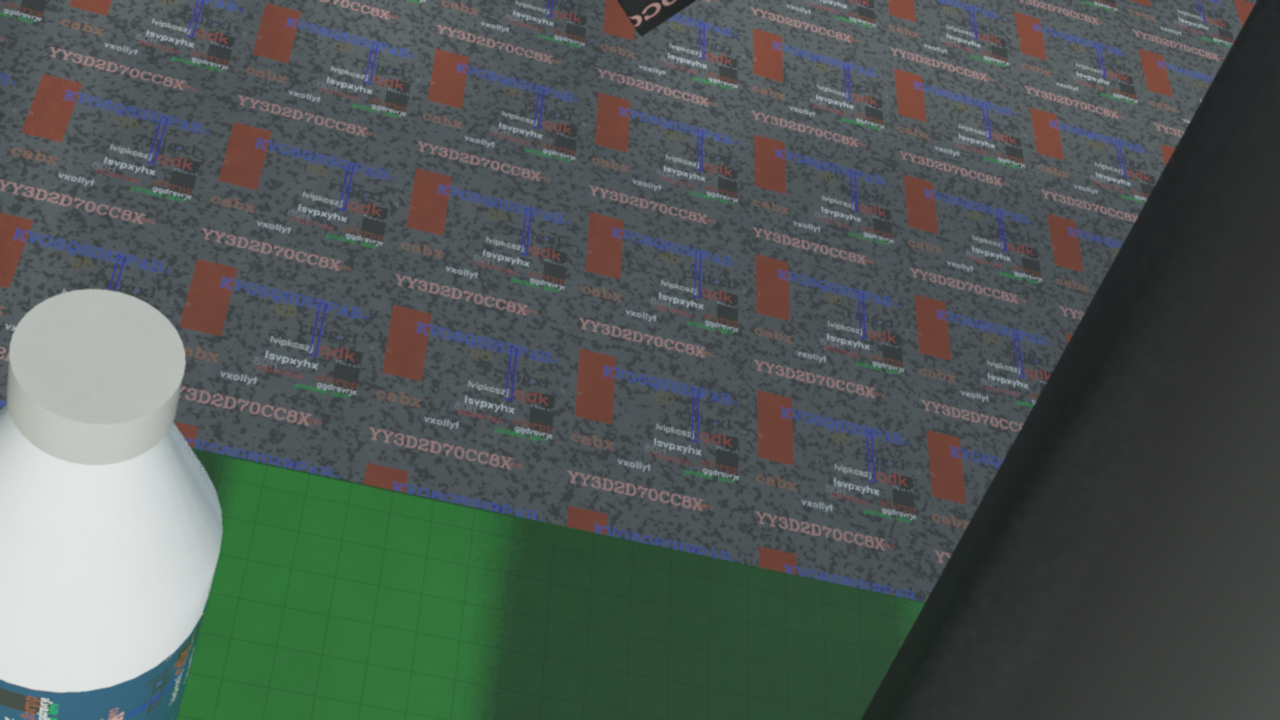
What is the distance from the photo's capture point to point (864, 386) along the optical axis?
1.674 meters

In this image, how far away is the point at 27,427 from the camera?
303 mm

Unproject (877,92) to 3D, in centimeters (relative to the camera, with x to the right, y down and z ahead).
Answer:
(27.1, -30.6, 196.1)

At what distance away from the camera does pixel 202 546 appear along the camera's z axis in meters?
0.345

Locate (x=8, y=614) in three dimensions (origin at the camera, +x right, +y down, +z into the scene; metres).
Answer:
(-0.120, 0.048, 0.326)

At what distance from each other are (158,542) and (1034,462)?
18.2 cm

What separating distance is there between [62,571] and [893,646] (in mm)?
307

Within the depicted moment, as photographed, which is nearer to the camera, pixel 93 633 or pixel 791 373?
pixel 93 633

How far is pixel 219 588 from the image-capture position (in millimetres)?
493

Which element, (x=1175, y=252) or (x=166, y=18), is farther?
(x=166, y=18)

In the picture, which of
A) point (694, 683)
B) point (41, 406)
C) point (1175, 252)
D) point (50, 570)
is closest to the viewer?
point (1175, 252)

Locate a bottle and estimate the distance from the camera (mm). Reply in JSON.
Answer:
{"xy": [99, 516], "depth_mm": 318}

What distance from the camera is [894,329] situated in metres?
1.735

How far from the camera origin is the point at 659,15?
609 mm

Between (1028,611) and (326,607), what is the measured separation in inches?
12.61

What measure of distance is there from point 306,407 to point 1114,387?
1293mm

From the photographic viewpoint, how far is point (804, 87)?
1.925 meters

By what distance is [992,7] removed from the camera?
2139mm
